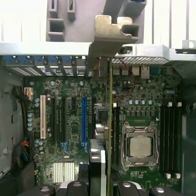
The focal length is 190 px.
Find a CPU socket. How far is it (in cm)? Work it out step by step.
Position in the image: (140, 146)
Opposite edges: (139, 126), (139, 166)
Size in pixels = 166 - 126 = 40 px
True size ≈ 8.3 cm
Distance from the camera = focal length * true size / size in pixels = 190 * 8.3 / 40 = 39.4 cm
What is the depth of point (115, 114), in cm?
39.2
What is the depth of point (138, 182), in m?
0.399
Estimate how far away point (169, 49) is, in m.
0.258
